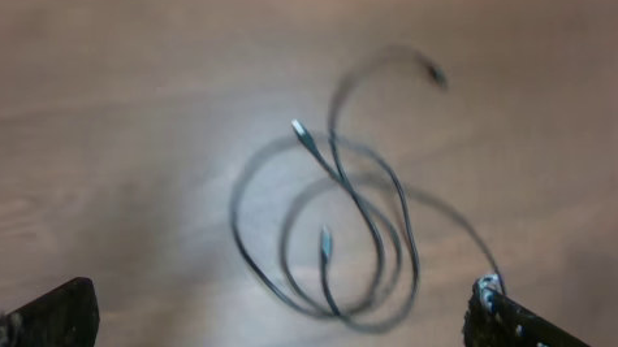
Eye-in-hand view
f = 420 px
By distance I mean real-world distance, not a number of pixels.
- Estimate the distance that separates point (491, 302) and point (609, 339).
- About 60.0 centimetres.
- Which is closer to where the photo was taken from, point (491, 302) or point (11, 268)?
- Point (491, 302).
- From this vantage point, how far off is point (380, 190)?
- About 50.5 centimetres.
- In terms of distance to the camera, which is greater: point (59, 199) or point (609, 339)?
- Point (609, 339).
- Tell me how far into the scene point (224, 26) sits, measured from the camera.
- About 48.8 centimetres.
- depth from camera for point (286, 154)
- About 48.4 centimetres.
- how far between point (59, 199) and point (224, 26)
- About 26.3 centimetres.
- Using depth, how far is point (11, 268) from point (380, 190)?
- About 39.5 centimetres.
